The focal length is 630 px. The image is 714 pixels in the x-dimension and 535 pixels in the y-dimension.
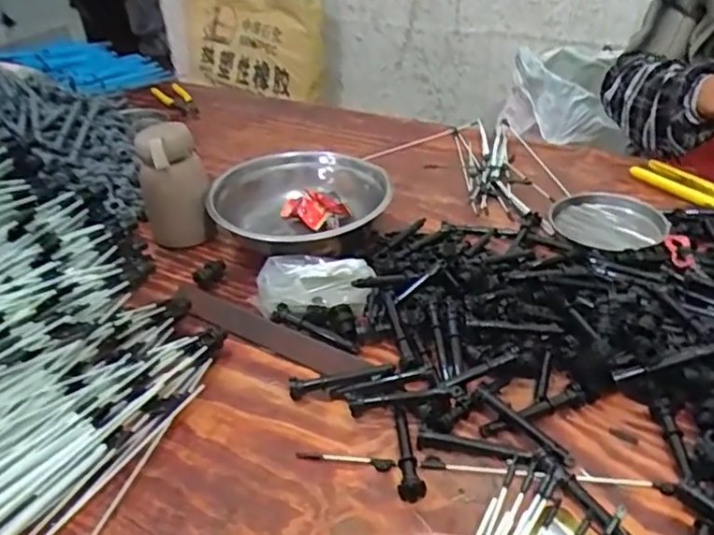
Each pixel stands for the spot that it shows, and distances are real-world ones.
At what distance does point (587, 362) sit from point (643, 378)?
0.160 feet

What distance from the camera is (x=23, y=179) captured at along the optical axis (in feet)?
2.242

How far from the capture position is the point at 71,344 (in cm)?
57.6

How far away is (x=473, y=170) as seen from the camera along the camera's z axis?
37.06 inches

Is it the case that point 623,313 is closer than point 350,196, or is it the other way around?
point 623,313

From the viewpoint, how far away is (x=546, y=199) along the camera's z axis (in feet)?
2.832

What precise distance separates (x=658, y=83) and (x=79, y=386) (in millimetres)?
971

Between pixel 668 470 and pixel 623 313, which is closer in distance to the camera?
pixel 668 470

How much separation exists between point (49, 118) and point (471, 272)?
0.750 m

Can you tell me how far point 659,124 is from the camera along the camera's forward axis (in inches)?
41.32

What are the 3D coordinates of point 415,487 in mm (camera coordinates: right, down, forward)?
(44, 168, 483)

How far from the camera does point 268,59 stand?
7.973 ft

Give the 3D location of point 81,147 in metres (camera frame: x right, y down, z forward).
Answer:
(-0.449, -0.196, 1.032)

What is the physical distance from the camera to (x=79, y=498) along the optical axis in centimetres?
50.5

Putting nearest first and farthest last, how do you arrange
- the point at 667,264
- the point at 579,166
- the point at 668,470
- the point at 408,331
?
the point at 668,470, the point at 408,331, the point at 667,264, the point at 579,166

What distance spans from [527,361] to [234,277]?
36.8 cm

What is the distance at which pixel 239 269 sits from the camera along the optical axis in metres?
0.782

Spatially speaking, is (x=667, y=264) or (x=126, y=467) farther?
(x=667, y=264)

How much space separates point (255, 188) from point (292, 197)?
7.4cm

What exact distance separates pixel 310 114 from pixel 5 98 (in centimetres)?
52.3

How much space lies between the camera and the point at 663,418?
20.67 inches

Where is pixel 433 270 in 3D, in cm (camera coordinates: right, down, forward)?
(8.2, 0.3, 67.6)

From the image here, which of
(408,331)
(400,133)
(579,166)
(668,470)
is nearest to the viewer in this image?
(668,470)
